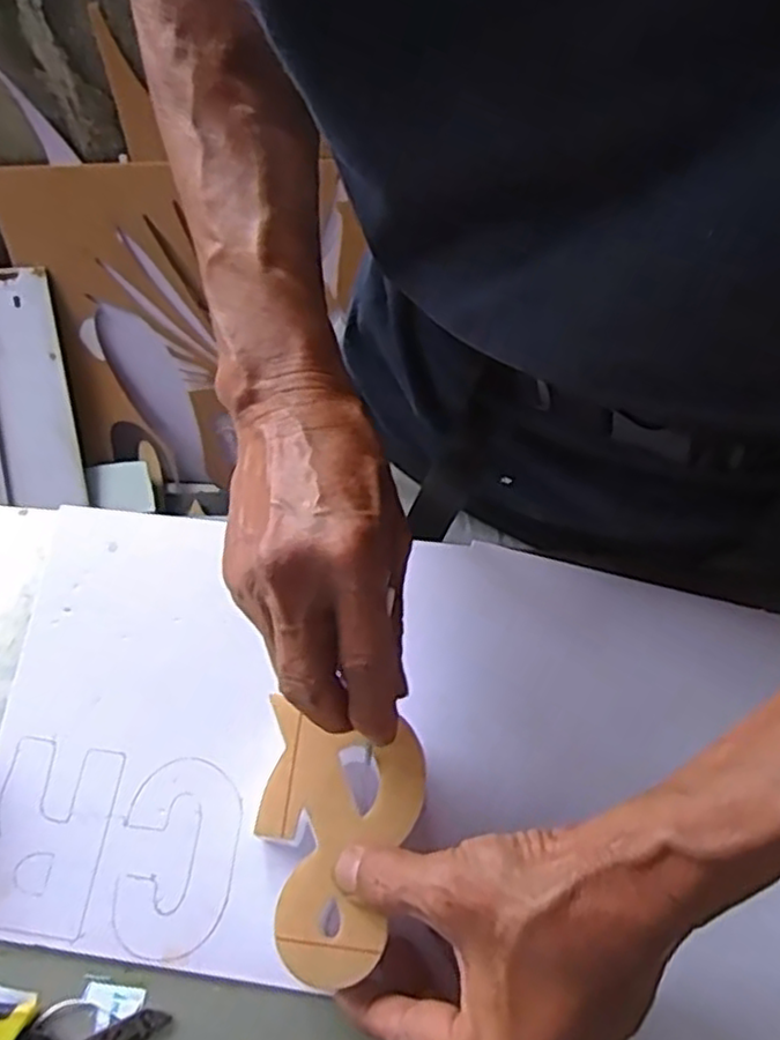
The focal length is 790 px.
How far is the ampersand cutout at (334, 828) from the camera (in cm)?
33.2
